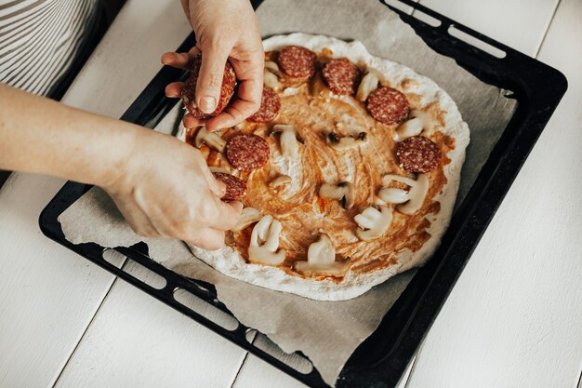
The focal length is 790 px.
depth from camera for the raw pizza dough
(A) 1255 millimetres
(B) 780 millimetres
B
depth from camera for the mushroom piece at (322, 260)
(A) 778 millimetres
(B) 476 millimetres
A
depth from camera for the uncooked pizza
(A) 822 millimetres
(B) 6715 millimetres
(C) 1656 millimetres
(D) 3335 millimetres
A
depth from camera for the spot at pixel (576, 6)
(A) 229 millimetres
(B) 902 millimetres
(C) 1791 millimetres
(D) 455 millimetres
B
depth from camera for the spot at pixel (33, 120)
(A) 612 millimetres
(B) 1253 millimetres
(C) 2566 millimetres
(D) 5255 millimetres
A
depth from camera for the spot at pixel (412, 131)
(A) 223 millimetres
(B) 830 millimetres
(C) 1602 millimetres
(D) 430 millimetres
B
